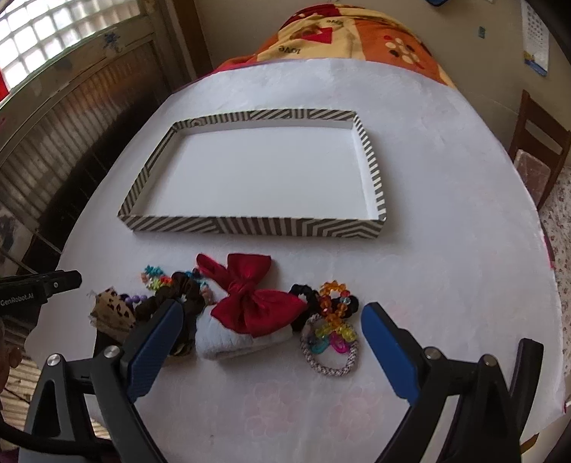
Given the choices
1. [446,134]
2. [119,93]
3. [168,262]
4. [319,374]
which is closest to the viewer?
[319,374]

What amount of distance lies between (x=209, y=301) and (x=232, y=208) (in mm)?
121

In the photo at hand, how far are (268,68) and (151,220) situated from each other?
1.408 feet

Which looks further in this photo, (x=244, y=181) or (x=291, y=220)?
(x=244, y=181)

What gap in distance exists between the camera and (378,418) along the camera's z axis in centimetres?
15.0

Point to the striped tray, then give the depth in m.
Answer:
(257, 227), 0.245 m

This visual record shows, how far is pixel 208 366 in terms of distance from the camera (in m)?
0.186

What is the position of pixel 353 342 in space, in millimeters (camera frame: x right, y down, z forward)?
(63, 99, 187)

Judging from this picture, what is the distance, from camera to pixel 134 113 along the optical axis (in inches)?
19.71

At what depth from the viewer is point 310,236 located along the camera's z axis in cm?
25.7

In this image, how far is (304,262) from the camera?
0.242 m

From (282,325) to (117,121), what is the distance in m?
0.644

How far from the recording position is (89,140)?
0.377 metres

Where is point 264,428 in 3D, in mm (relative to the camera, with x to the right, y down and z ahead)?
(-15, 177, 153)

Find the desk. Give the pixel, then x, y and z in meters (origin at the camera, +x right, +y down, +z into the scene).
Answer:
(432,282), at (0.164, 0.055, 0.217)

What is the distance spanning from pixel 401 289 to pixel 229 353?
17.9 centimetres

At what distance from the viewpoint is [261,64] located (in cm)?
44.5

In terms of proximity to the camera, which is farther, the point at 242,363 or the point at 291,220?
the point at 291,220

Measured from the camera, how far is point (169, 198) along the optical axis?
305 millimetres
